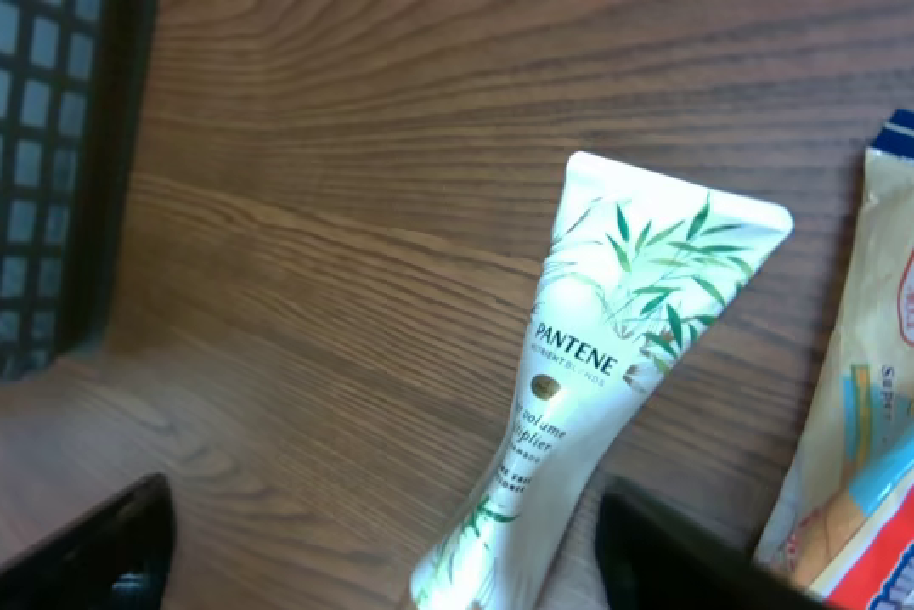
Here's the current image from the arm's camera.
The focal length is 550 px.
| the white Pantene tube located at [665, 243] side relative to gripper (left/right) | right |
| the packet located at [846, 542] fingertip range (centimetres) | 10.8 |
| end effector to the white Pantene tube located at [665, 243] axial (centimetres) | 10.2 |
